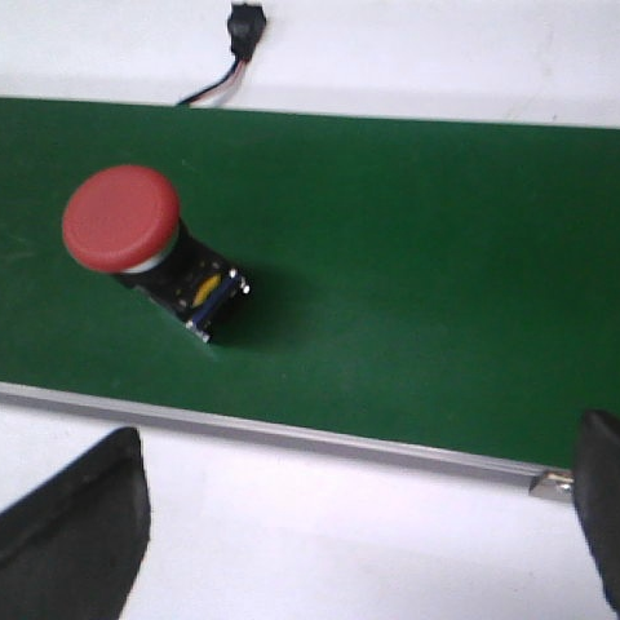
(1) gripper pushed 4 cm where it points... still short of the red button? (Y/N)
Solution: Y
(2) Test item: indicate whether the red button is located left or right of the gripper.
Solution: Should be left.
